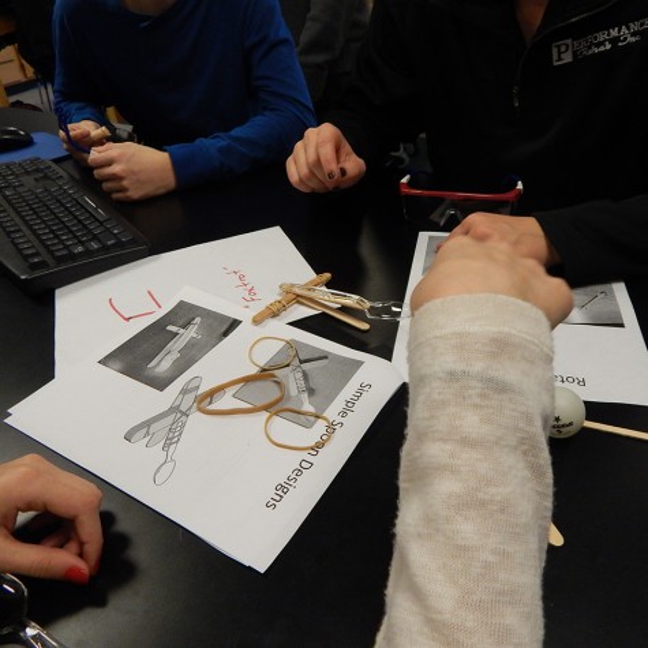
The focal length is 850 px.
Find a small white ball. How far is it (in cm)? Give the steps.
Pixel: (566, 414)
Opposite edges: (564, 438), (569, 389)
Span in pixels = √((569 - 564)² + (438 - 389)²) = 49 px
Real span ≈ 4.1 cm
Distance = focal length × real span / span in pixels = 850 × 4.1 / 49 = 71.1 cm
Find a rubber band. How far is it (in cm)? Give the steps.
Pixel: (240, 382)
Opposite edges: (195, 404), (283, 386)
Span in pixels = √((283 - 195)² + (404 - 386)²) = 90 px
Real span ≈ 8.0 cm
Distance = focal length × real span / span in pixels = 850 × 8.0 / 90 = 75.6 cm
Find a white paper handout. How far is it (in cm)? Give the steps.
Pixel: (213, 449)
Opposite edges: (11, 411), (366, 427)
Span in pixels = √((366 - 11)² + (427 - 411)²) = 355 px
Real span ≈ 31.1 cm
Distance = focal length × real span / span in pixels = 850 × 31.1 / 355 = 74.5 cm
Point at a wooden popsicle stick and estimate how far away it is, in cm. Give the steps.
Pixel: (287, 300)
Opposite edges: (253, 322), (329, 273)
Span in pixels = √((329 - 253)² + (322 - 273)²) = 90 px
Real span ≈ 9.3 cm
Distance = focal length × real span / span in pixels = 850 × 9.3 / 90 = 87.8 cm
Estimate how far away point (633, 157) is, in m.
1.105
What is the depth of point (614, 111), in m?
1.059
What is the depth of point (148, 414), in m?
0.753
